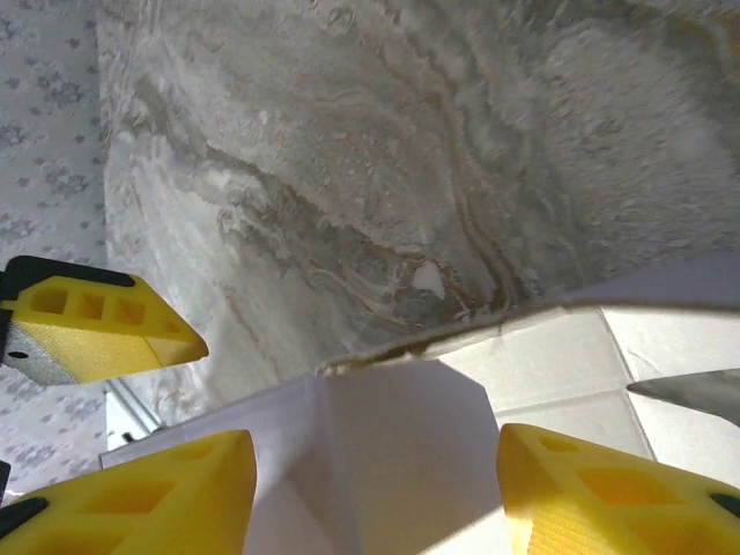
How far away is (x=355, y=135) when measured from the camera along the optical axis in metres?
0.27

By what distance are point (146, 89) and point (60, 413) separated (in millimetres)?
515

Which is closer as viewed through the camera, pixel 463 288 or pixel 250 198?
pixel 463 288

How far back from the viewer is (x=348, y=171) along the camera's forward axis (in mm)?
273

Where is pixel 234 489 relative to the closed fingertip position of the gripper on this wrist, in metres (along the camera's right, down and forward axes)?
(-0.026, 0.003, -0.011)

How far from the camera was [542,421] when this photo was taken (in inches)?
8.03

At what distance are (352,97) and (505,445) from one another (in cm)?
22.5

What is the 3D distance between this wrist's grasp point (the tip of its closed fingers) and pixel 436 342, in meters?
0.15

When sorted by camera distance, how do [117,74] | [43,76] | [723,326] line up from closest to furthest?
1. [723,326]
2. [117,74]
3. [43,76]

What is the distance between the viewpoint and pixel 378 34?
24.3cm

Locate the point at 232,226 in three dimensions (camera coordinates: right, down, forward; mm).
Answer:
(-115, -43, 374)

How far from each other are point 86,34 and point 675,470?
2.386 feet

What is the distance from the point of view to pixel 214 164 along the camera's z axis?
15.04 inches

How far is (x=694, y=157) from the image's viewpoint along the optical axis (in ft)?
0.51

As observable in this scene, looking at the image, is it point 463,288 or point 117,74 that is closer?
point 463,288

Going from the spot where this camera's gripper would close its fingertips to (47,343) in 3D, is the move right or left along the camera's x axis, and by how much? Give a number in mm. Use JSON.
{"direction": "left", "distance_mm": 116}

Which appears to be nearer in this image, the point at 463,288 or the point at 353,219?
the point at 463,288

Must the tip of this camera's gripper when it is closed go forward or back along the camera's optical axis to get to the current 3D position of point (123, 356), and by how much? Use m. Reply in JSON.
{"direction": "forward", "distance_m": 0.079}

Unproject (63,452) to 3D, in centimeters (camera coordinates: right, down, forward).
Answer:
(-48.1, 27.3, 69.7)

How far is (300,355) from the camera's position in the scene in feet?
1.09

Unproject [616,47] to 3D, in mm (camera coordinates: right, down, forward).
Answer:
(92, -86, 167)

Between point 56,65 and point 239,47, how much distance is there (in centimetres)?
37.9

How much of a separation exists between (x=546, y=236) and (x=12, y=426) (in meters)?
0.77

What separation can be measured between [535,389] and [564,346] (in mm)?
25

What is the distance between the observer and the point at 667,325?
16.6cm

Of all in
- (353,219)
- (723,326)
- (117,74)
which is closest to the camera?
(723,326)

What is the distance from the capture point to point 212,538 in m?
0.07
